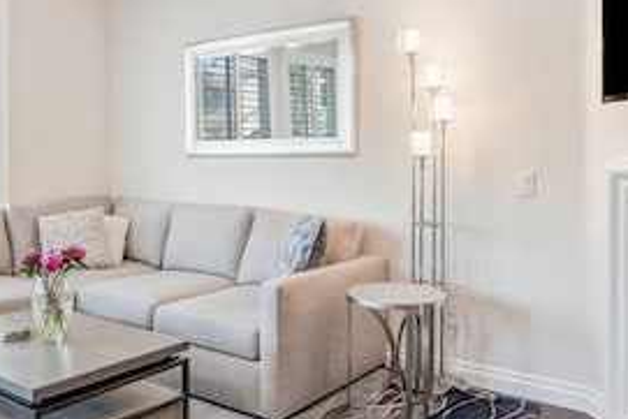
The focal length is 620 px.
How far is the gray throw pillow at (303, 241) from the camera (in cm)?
330.9
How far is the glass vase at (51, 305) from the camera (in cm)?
251.8
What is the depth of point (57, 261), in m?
2.529
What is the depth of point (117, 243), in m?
4.410
